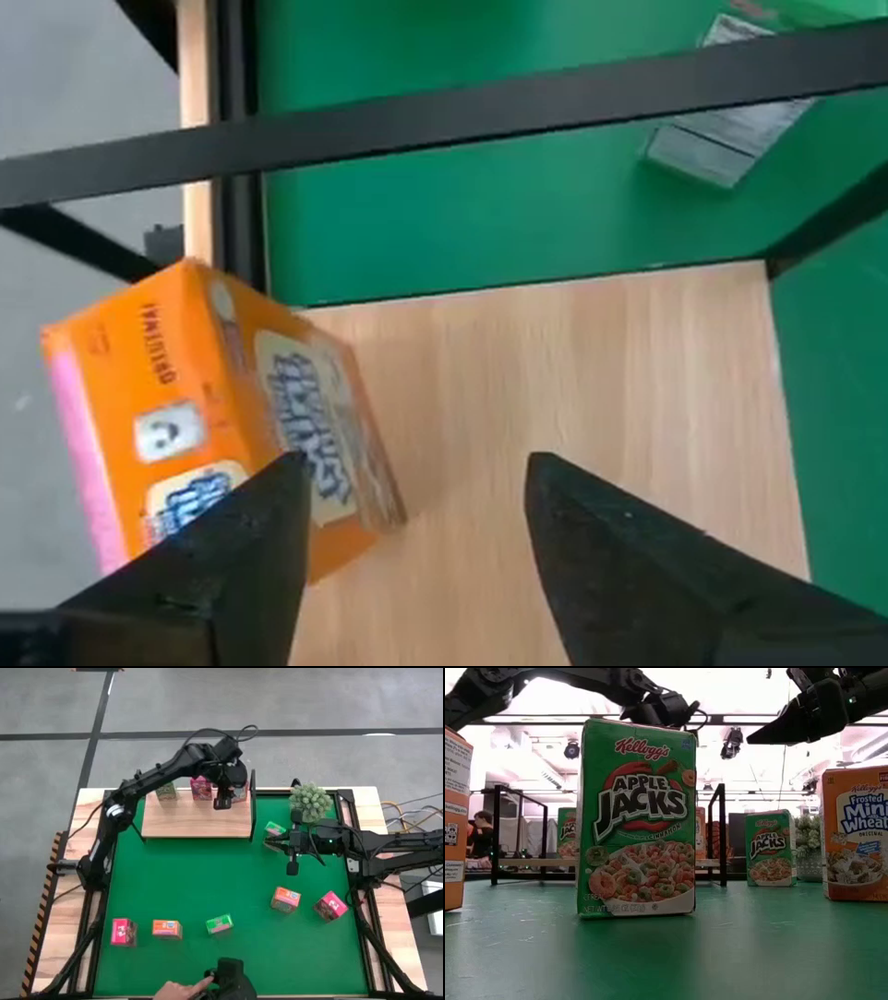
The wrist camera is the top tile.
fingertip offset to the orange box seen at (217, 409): 1.5 inches left, 0.1 inches up and 0.8 inches forward
